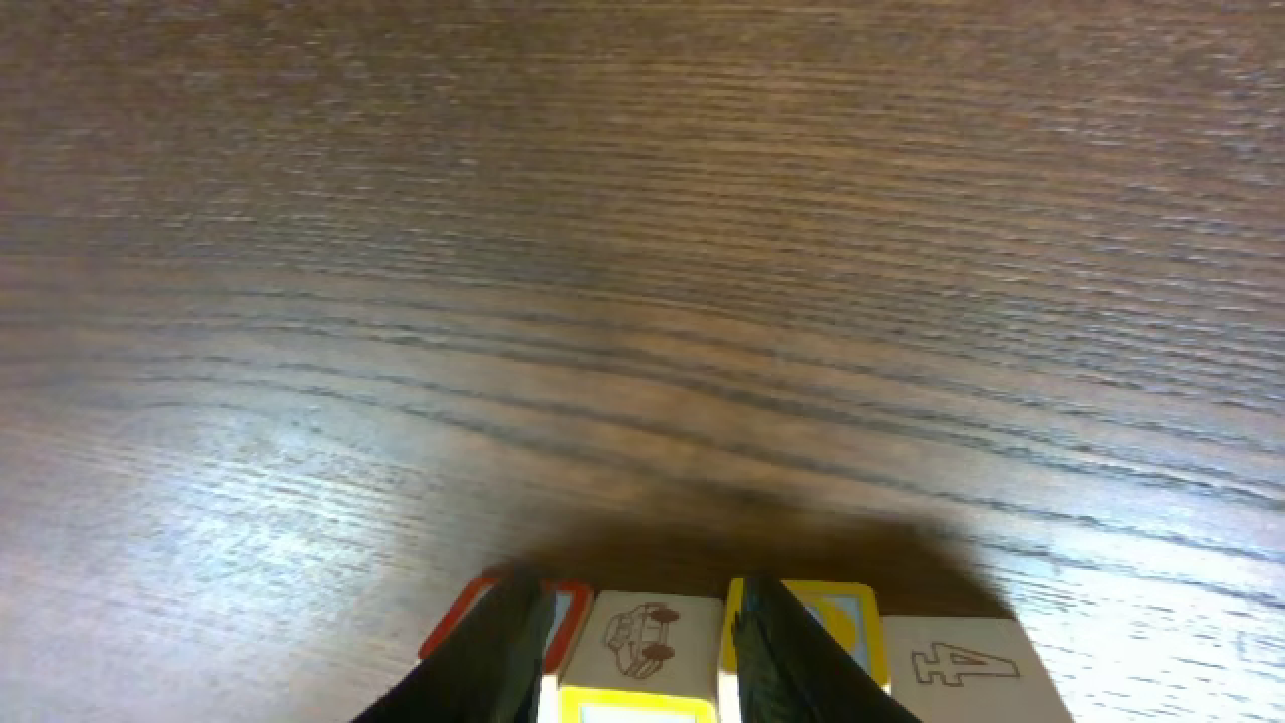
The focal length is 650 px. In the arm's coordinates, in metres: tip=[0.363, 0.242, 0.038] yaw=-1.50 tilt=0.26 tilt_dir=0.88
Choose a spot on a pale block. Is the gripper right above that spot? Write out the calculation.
Pale block: at (840, 603)
Spot straight below the gripper: (679, 469)
Gap right in the image ≈ 0.034 m
Gap up in the image ≈ -0.020 m
Image right, in the arm's axes = (cos(yaw), sin(yaw)) = (cos(-1.50), sin(-1.50)) = (0.071, -0.997)
Image up, in the arm's axes = (-sin(yaw), cos(yaw)) = (0.997, 0.071)
Move = gap right * image right + gap up * image up = 0.034 * (0.071, -0.997) + (-0.020) * (0.997, 0.071) = (-0.018, -0.035) m
Goal = tip + move = (0.363, 0.242) + (-0.018, -0.035) = (0.345, 0.207) m
Length of the move = sqrt((-0.018)^2 + (-0.035)^2) = 0.039 m
Lined up (within 0.02 m)? 0.039 >= 0.02, so no
